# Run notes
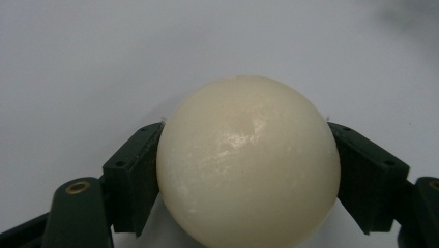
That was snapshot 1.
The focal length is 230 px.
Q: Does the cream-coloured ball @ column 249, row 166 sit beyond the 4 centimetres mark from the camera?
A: yes
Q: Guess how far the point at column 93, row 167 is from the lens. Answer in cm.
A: around 10.4 centimetres
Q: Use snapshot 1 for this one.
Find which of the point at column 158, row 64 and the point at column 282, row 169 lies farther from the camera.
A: the point at column 158, row 64
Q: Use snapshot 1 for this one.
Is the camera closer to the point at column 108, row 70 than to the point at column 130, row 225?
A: no
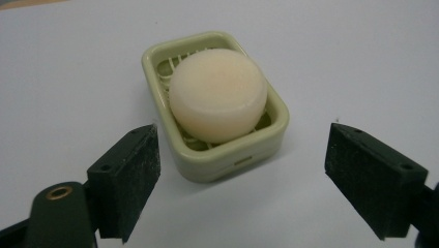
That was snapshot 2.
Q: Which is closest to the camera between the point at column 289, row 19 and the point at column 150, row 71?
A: the point at column 150, row 71
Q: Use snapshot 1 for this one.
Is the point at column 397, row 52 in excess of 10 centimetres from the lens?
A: yes
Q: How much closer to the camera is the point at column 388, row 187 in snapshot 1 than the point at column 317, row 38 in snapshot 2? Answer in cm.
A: 19.2 centimetres
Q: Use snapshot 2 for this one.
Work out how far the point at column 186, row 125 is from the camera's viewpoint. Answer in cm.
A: around 14.6 centimetres
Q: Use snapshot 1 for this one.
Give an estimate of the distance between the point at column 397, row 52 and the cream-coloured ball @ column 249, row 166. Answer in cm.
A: around 14.5 centimetres
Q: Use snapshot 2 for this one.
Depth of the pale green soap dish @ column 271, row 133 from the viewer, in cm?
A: around 14.9 centimetres
